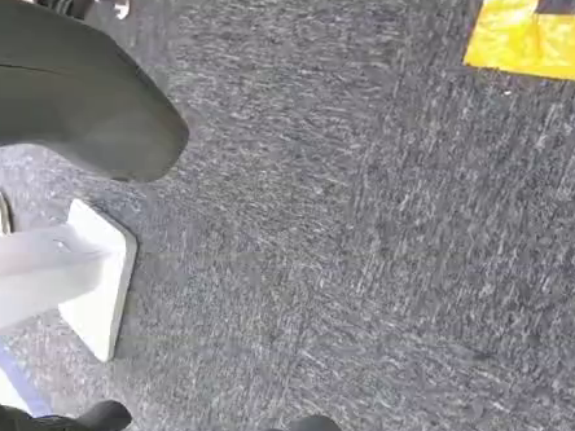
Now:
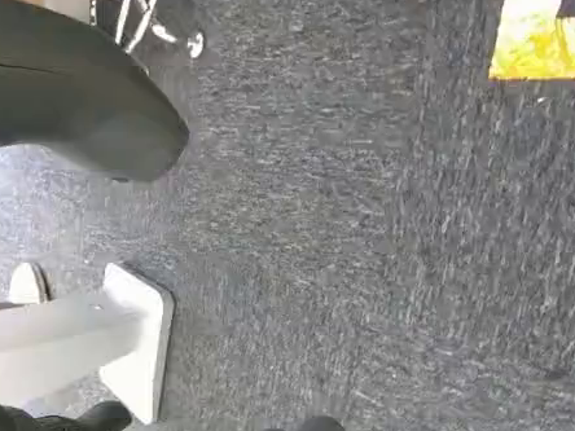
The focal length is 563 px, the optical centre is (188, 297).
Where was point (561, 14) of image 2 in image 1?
[539, 10]
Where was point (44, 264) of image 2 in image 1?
[8, 190]
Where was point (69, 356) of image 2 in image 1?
[29, 291]
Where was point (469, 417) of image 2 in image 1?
[402, 385]
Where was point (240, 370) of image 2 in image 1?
[196, 319]
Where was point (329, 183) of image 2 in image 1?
[299, 146]
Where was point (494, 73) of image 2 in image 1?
[468, 58]
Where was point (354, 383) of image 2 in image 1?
[302, 343]
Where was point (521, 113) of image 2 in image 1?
[488, 103]
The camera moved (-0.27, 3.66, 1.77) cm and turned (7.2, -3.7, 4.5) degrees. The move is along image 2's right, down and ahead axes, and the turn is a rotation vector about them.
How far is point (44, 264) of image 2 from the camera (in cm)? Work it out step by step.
In image 1: (8, 190)
Lens distortion: small
Without the rotation = (8, 190) rotated by (-7.2, 3.7, -4.5) degrees = (45, 276)
Parallax in y = 276 - 264 = 12 px
Pixels from centre = 276 - 297 = -21 px
Depth = (focal length * move down - pixels from centre * move ahead) / parallax = (563 * 3.66 - (-21) * 1.77) / 12 = (2060.58 - (-37.17)) / 12 = 2097.75 / 12 = 174.8 cm
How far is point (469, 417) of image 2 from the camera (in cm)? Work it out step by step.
In image 1: (402, 385)
Lens distortion: small
Without the rotation = (402, 385) rotated by (-7.2, 3.7, -4.5) degrees = (461, 443)
Parallax in y = 443 - 417 = 26 px
Pixels from centre = 443 - 297 = 146 px
Depth = (focal length * move down - pixels from centre * move ahead) / parallax = (563 * 3.66 - 146 * 1.77) / 26 = (2060.58 - 258.42) / 26 = 1802.16 / 26 = 69.3 cm
